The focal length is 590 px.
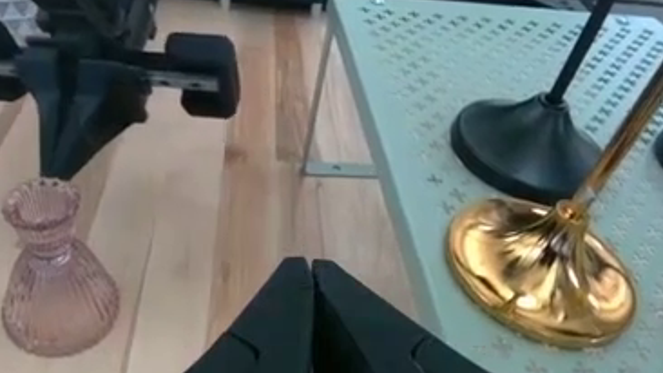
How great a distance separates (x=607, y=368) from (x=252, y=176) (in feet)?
1.02

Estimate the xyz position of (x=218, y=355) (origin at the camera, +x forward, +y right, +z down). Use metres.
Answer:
(0.067, -0.013, 0.020)

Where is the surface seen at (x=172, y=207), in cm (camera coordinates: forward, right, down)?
(42.2, -11.7, 1.5)

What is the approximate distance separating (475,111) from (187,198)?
23.2cm

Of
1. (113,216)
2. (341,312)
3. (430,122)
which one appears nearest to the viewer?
(341,312)

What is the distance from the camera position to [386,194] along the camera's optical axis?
256 millimetres

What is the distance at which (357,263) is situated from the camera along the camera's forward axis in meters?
0.42

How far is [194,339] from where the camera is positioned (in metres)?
0.35

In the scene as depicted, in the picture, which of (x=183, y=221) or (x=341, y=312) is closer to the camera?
(x=341, y=312)

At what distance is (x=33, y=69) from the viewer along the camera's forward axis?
0.33m

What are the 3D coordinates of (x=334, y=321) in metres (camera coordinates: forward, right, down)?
(0.080, 0.000, 0.018)

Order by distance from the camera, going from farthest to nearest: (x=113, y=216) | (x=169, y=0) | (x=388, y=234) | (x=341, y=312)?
(x=169, y=0) → (x=388, y=234) → (x=113, y=216) → (x=341, y=312)

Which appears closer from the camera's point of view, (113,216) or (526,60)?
(526,60)

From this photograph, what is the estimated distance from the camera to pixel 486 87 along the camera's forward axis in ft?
1.07

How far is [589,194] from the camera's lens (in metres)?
0.21

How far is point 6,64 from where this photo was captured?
1.179ft

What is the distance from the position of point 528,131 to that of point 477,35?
129 millimetres

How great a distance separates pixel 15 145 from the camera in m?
0.44

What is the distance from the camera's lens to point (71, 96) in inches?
13.31

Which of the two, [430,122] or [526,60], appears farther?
[526,60]

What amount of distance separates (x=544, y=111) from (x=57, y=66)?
268 millimetres

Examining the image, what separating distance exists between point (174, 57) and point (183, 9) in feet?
1.11

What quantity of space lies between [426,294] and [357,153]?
1.008ft
